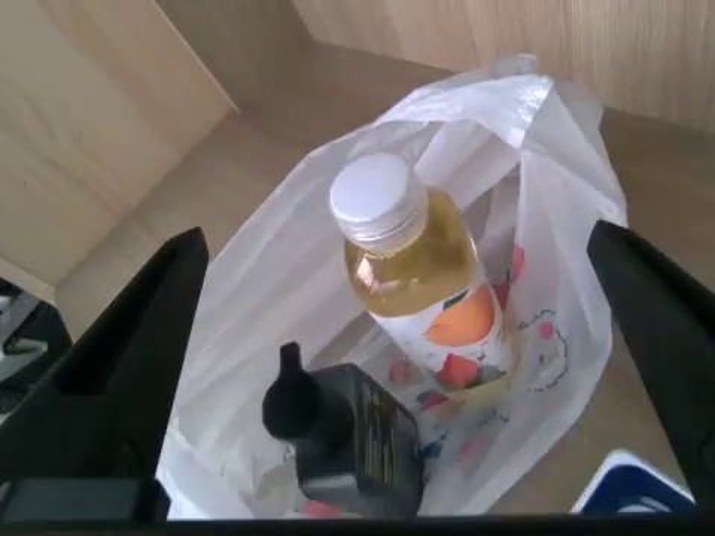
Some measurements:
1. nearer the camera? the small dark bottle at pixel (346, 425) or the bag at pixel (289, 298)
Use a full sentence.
Between the small dark bottle at pixel (346, 425) and the bag at pixel (289, 298), the one that comes first in depth is the small dark bottle.
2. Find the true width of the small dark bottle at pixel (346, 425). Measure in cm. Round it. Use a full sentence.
To fit around the small dark bottle at pixel (346, 425), the fingers should spread 7 centimeters.
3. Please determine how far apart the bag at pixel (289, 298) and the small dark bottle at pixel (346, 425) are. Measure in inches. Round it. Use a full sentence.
The estimated distance from the small dark bottle at pixel (346, 425) to the bag at pixel (289, 298) is 5 inches.
